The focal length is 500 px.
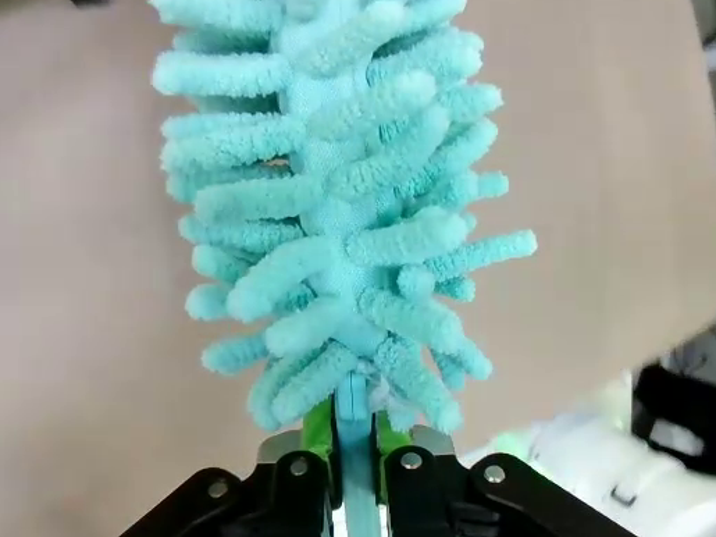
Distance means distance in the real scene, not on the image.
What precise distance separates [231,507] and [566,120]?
40.4 cm

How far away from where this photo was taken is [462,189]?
0.118m

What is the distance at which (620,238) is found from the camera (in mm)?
431

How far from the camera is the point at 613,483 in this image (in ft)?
1.576

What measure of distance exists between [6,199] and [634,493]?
2.078 feet

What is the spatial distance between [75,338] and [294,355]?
26.3 cm

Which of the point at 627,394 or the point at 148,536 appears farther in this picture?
the point at 627,394

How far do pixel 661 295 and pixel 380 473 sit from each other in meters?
0.468

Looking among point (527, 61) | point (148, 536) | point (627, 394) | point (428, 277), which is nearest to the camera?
point (148, 536)

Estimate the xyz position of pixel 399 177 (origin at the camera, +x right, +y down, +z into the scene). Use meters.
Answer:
(0.008, -0.019, 0.101)

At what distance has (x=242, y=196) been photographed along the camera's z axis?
9.8cm

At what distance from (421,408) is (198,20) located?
0.101 metres

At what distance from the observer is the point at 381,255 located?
0.105 metres

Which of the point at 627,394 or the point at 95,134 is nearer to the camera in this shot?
the point at 95,134

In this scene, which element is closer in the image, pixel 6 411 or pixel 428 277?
pixel 428 277

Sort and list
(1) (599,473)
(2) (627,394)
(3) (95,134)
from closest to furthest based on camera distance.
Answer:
1. (3) (95,134)
2. (1) (599,473)
3. (2) (627,394)

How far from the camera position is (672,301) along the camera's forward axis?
0.468 metres

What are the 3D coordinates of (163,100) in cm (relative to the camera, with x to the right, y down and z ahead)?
(-12.6, -10.9, 30.0)

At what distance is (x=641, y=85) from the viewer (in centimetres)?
41.8

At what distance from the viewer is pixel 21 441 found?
296mm

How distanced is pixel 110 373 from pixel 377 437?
26.4 centimetres

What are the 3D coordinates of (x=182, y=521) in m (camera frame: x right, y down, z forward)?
(-0.036, 0.052, 0.090)

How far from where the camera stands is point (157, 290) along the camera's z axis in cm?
31.6
